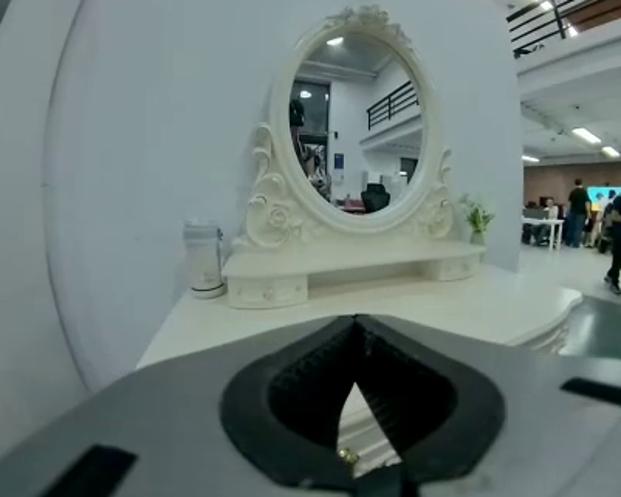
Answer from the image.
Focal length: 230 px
Looking at this photo, is point 383,90 or point 514,27 farther from where the picture was taken?
[A] point 514,27
[B] point 383,90
-> [A]
Which one's further back, point 225,291 or point 547,242?
[A] point 547,242
[B] point 225,291
-> [A]
How far back from the lens is point 175,243?
[A] 23.6 inches
[B] 35.4 inches
[C] 53.0 inches
[D] 79.5 inches
-> [A]
Can you tell how far point 358,240 is from the camera?
[A] 25.8 inches
[B] 37.5 inches
[C] 54.6 inches
-> [A]
